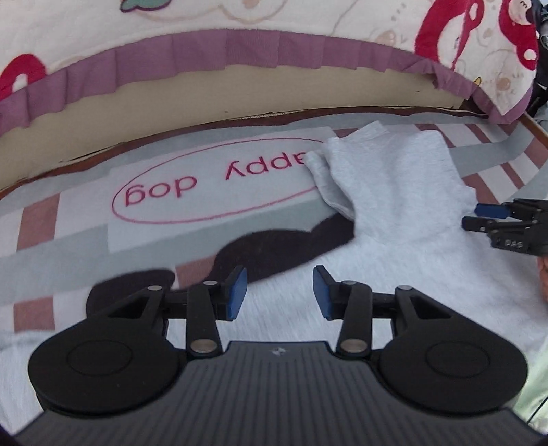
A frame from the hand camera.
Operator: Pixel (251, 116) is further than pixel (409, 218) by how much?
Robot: 10.2 cm.
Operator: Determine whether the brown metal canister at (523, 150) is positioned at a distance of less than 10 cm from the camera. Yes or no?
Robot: No brown metal canister in view.
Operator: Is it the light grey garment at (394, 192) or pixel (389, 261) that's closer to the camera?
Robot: Pixel (389, 261).
